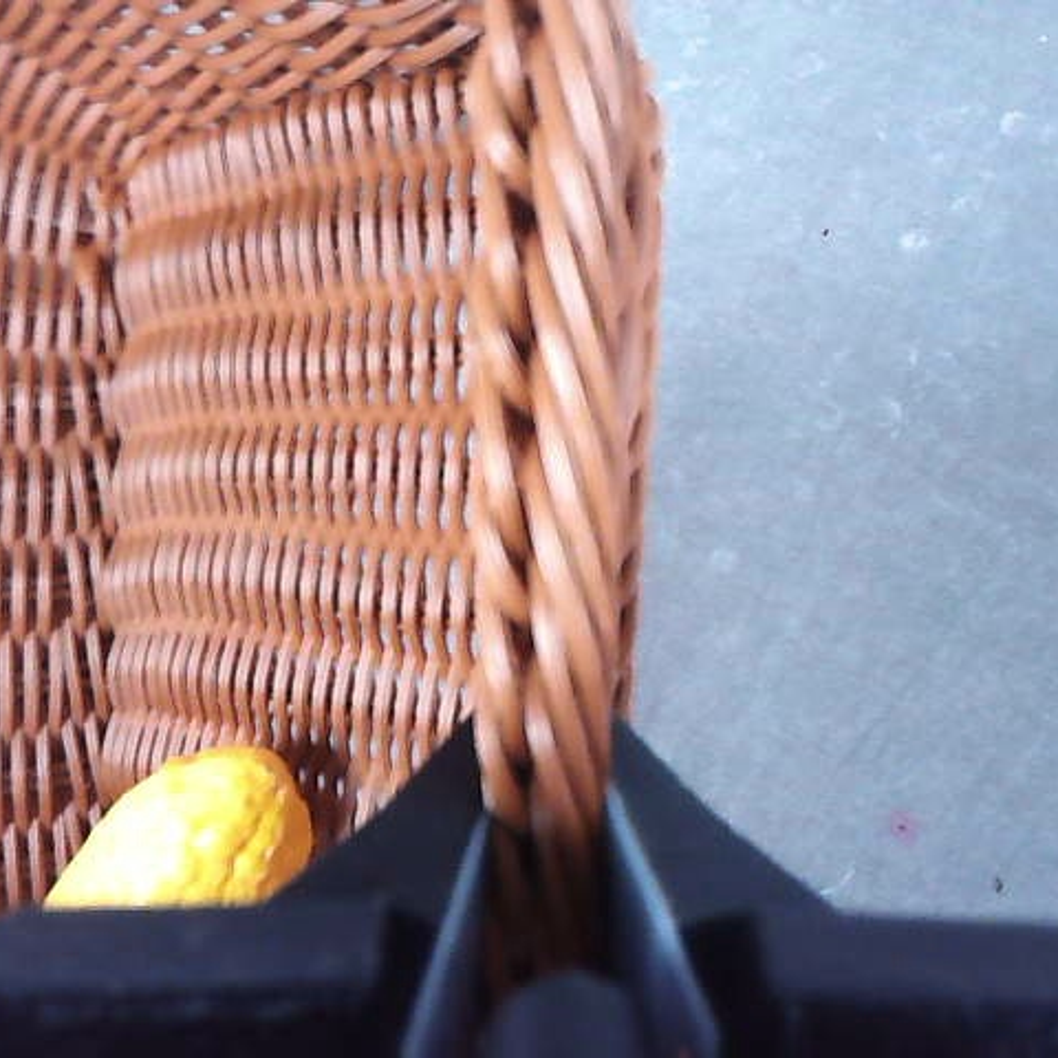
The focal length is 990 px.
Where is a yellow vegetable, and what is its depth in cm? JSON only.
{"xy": [190, 829], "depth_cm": 16.7}
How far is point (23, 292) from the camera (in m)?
0.222
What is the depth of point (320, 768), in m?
0.188
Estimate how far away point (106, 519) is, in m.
0.238
